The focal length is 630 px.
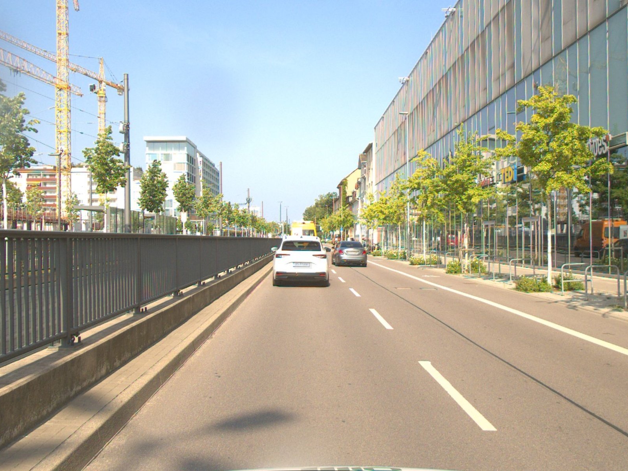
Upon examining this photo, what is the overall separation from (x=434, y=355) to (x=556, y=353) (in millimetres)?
1818

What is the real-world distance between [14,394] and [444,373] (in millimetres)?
4748

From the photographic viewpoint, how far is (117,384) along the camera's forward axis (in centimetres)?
589

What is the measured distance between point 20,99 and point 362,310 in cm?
1324

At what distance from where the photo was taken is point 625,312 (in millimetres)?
13740

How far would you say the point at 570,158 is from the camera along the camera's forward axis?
786 inches

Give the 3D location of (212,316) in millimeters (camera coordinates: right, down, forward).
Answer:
(-1781, 1368, 11188)

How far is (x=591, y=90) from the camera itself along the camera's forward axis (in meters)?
24.6

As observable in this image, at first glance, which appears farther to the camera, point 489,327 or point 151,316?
point 489,327

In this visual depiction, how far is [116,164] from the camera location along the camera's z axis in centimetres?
2979

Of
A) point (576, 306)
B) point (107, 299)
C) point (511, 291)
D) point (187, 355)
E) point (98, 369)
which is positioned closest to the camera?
point (98, 369)

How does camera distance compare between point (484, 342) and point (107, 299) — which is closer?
point (107, 299)

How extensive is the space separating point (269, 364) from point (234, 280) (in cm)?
1001

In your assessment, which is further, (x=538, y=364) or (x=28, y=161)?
(x=28, y=161)

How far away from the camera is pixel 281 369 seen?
7.52 meters

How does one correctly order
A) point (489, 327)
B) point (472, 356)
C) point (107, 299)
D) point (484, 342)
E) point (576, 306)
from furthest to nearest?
point (576, 306), point (489, 327), point (484, 342), point (472, 356), point (107, 299)

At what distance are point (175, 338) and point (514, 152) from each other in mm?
15004

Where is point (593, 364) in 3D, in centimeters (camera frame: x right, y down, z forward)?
(357, 158, 809)

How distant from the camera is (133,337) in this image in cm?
705

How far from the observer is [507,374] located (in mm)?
7379

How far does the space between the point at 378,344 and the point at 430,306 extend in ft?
18.1

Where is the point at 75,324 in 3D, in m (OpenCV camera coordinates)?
(-2.18, 0.77, 5.80)

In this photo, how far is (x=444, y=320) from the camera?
12.3 meters
